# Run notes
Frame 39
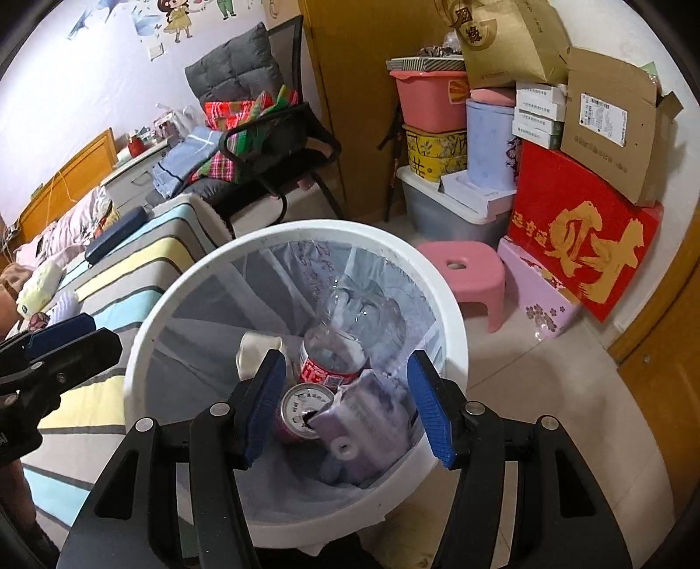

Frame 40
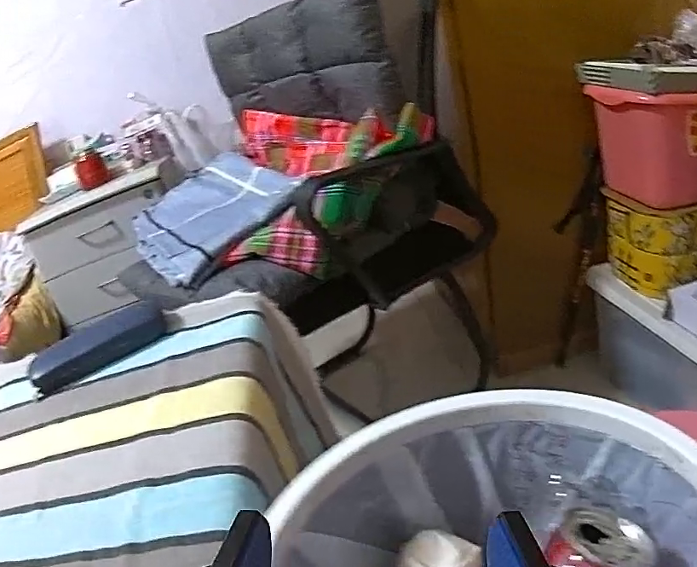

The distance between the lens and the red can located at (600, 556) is 168 millimetres.
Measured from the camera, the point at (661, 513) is 218 millimetres away.
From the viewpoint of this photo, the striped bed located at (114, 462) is 309 millimetres away.
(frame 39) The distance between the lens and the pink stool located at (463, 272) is 619 millimetres.
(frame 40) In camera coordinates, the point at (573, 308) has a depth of 1038 millimetres.
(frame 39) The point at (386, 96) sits 726 millimetres from the camera.
